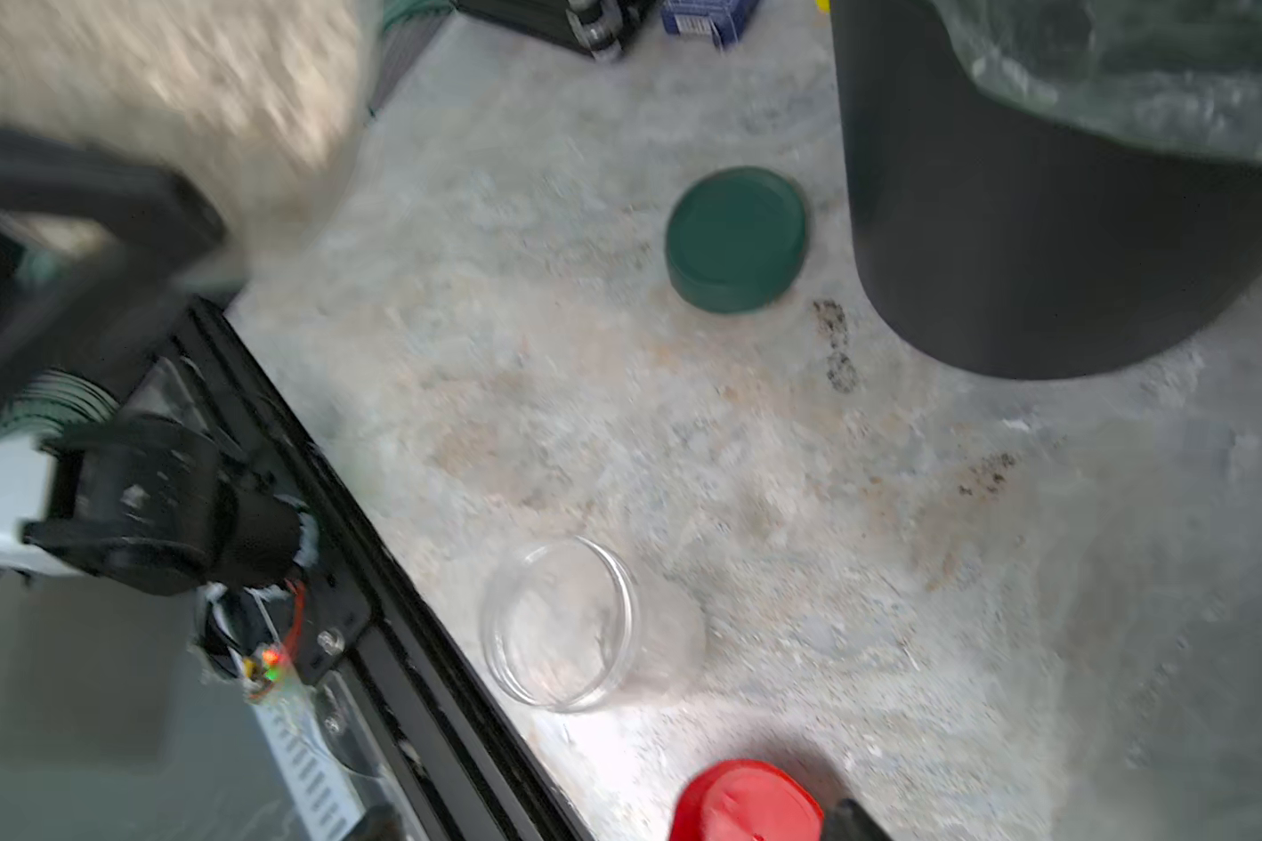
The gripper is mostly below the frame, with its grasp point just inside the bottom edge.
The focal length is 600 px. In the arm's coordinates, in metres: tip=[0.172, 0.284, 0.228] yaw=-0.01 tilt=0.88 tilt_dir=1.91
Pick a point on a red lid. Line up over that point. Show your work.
Red lid: at (747, 820)
Where the gripper would land: (772, 764)
Error right in the image ≈ -0.014 m
Error up in the image ≈ -0.022 m
Image right, in the arm's axes = (cos(yaw), sin(yaw)) = (cos(-0.01), sin(-0.01)) = (1.000, -0.010)
Image up, in the arm's axes = (-sin(yaw), cos(yaw)) = (0.010, 1.000)
Move = error right · image right + error up · image up = -0.014 · (1.000, -0.010) + (-0.022) · (0.010, 1.000) = (-0.014, -0.022) m
Goal = tip + move = (0.172, 0.284) + (-0.014, -0.022) = (0.158, 0.262) m
Distance to move = √((-0.014)² + (-0.022)²) = 0.026 m
Lined up already (within 0.02 m)? 0.026 ≥ 0.02, so no
